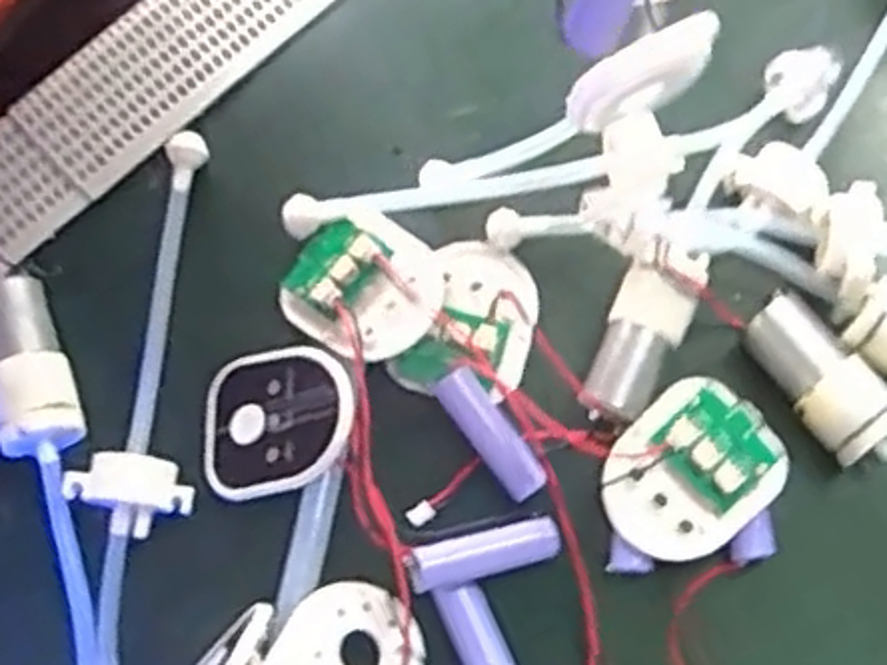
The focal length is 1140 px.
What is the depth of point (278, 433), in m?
0.392
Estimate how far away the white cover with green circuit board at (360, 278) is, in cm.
41.2
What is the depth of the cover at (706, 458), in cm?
37.8
